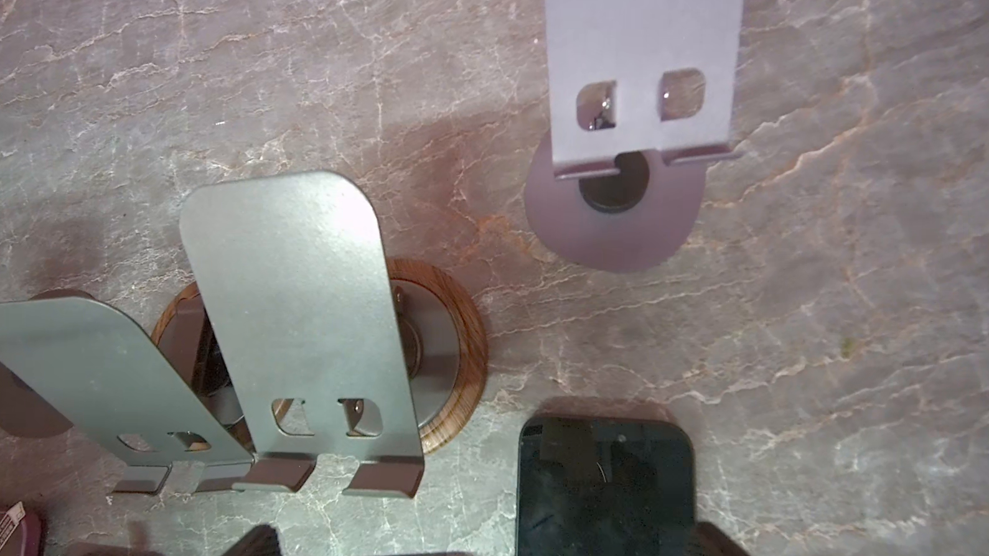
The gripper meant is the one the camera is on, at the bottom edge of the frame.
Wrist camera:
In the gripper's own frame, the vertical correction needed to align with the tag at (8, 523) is 11.7 cm down.
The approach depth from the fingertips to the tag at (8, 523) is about 10.1 cm.
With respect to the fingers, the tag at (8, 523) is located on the left.
